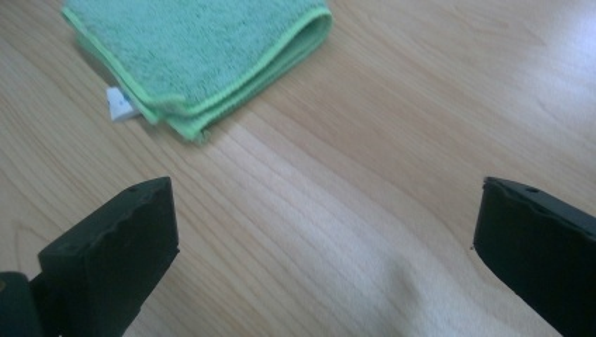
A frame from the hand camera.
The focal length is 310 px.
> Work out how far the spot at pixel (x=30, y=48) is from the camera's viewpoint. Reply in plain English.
Roughly 20.3 centimetres from the viewpoint.
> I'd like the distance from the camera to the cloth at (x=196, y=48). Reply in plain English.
Its depth is about 17.9 centimetres.
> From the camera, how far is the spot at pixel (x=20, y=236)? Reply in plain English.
About 14.2 centimetres.
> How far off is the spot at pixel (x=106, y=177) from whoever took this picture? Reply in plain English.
I'd estimate 15.6 centimetres.
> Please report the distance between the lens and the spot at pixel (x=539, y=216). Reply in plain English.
6.9 centimetres from the camera.
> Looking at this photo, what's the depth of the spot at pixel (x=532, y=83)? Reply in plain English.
Around 17.9 centimetres.
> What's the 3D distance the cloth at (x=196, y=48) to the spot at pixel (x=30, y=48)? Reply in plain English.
My estimate is 12.2 centimetres.
